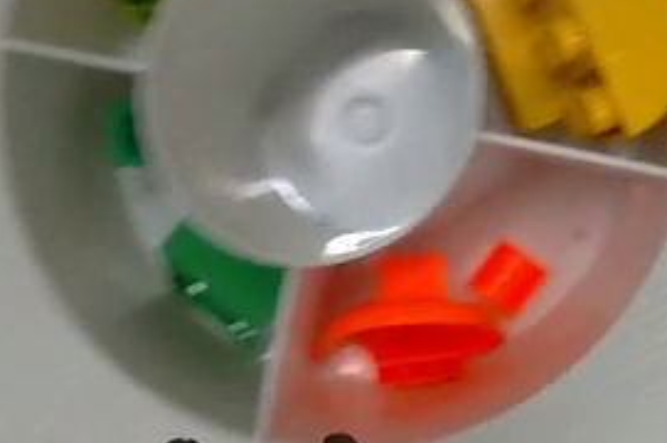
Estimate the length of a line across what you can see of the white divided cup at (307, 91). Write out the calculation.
True span ≈ 6.2 cm
Opposite edges: (157, 167), (463, 14)
Span in pixels = √((463 − 157)² + (167 − 14)²) = 342 px
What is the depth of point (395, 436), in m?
0.209
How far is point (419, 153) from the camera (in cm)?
26.1
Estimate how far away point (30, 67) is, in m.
0.216
